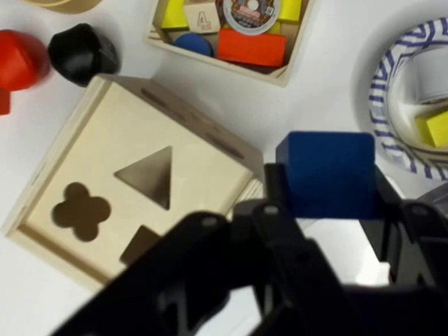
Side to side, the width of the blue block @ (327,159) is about 3.1 centimetres.
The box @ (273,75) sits 36.6 centimetres from the camera.
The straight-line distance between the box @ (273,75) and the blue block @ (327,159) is 22.9 centimetres.
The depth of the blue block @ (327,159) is 14.6 centimetres.
